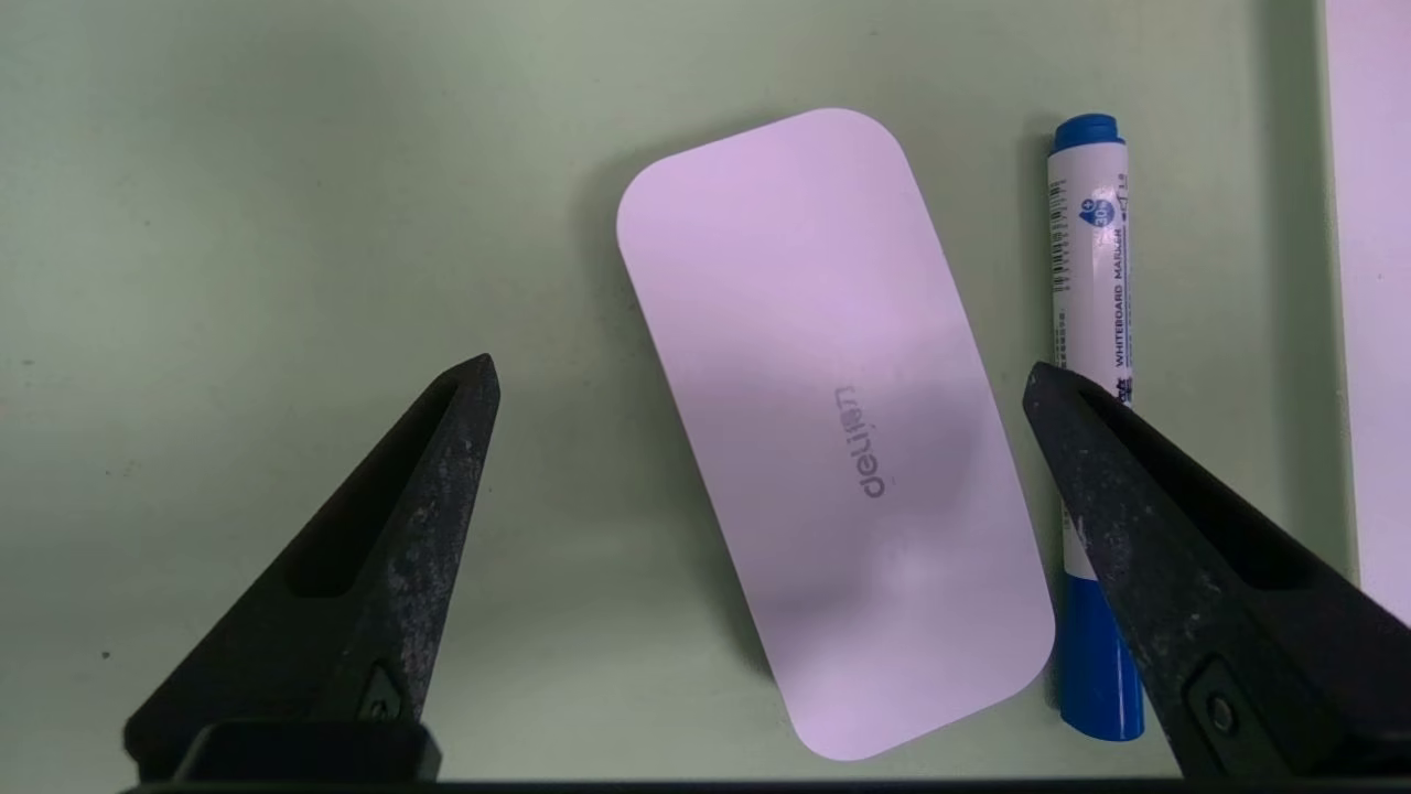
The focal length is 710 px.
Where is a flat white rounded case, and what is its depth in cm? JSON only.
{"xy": [839, 430], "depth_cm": 13.7}
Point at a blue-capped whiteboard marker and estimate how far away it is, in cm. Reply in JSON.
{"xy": [1092, 331], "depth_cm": 16.1}
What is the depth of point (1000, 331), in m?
0.174
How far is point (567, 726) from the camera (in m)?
0.165
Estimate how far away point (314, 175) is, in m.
0.156
